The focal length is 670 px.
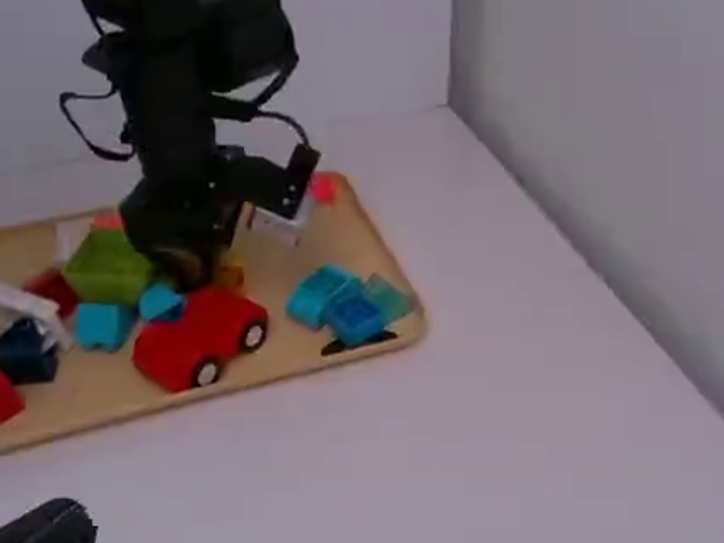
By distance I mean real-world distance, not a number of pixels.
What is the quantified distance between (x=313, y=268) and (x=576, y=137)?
278 mm

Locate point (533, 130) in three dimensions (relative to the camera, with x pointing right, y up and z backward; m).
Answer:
(0.182, 0.149, -0.702)

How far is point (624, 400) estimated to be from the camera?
474 millimetres

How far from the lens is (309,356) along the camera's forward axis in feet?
1.687

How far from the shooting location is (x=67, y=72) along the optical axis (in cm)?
71.7

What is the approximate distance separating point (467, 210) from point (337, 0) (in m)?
0.283

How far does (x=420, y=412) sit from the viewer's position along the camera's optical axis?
0.471m

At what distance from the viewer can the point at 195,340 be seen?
1.612ft

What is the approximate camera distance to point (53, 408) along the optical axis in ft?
1.576

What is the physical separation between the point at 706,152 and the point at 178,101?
370 millimetres

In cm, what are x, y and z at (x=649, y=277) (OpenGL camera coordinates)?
(24.5, -0.5, -55.3)

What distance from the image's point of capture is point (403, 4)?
77.1 centimetres

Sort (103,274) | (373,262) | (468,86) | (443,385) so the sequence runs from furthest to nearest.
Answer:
(468,86), (373,262), (103,274), (443,385)

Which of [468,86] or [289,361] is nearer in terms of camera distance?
[289,361]

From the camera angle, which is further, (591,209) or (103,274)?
(591,209)

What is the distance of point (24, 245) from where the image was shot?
0.634 metres

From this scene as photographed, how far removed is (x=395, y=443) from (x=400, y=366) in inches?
2.82

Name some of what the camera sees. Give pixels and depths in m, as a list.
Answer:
- chunky green block (110, 263): 0.547 m
